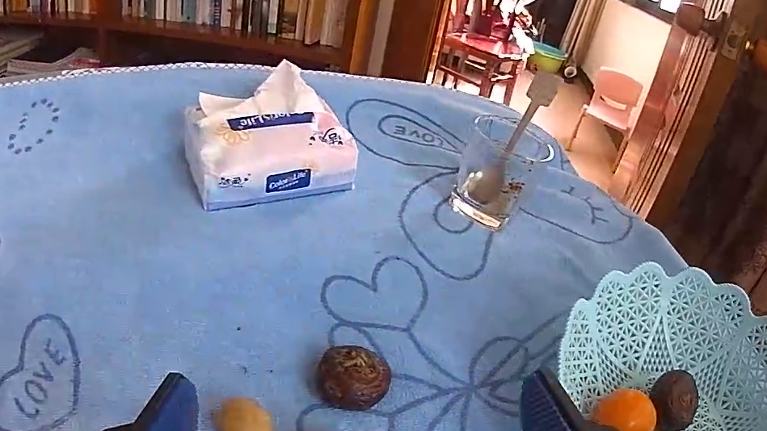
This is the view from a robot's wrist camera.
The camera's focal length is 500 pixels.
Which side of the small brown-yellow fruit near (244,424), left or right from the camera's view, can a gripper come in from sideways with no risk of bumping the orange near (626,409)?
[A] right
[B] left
B
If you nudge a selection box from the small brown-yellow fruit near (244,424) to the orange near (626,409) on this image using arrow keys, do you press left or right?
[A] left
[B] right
B
